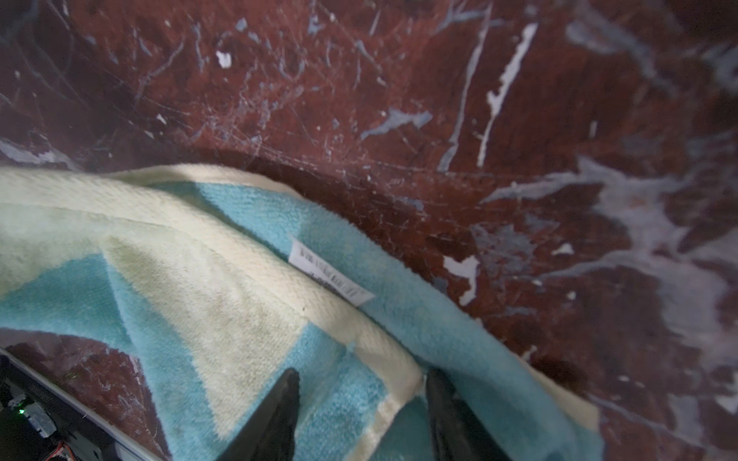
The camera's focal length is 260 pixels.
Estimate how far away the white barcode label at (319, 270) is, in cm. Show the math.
Real span ≈ 3.1 cm
Edge pixels: (291, 250), (364, 302)
Span in the image = √((364 - 291)² + (302 - 250)²) = 90 px
Distance from the camera = focal length × real span / span in the image = 260 × 3.1 / 90 = 9.0 cm
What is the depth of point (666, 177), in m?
0.062
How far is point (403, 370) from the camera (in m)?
0.089
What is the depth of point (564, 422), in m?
0.081
